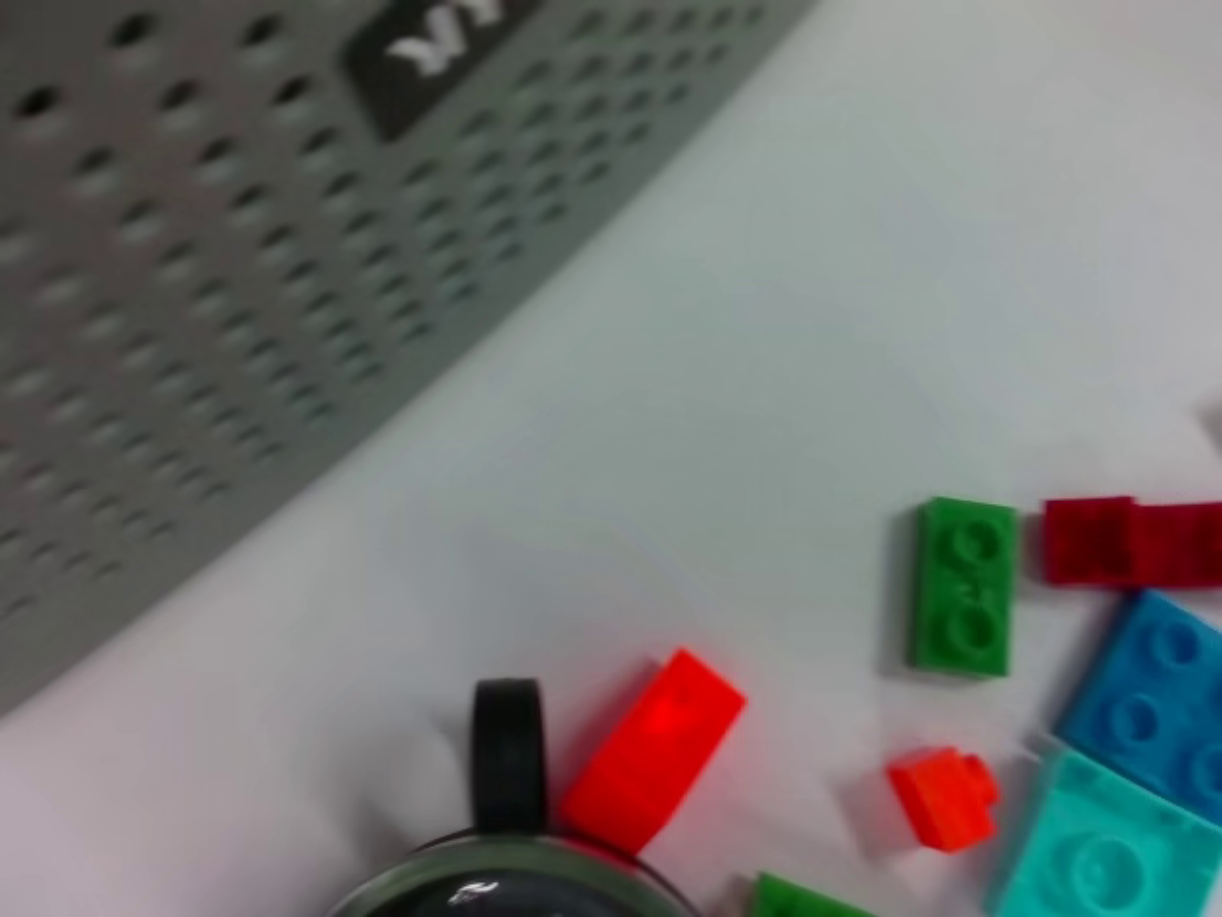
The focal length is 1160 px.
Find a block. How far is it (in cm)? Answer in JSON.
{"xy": [969, 539], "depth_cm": 21.6}
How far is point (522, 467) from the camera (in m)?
0.232
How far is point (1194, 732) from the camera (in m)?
0.208
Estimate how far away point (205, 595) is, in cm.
22.5
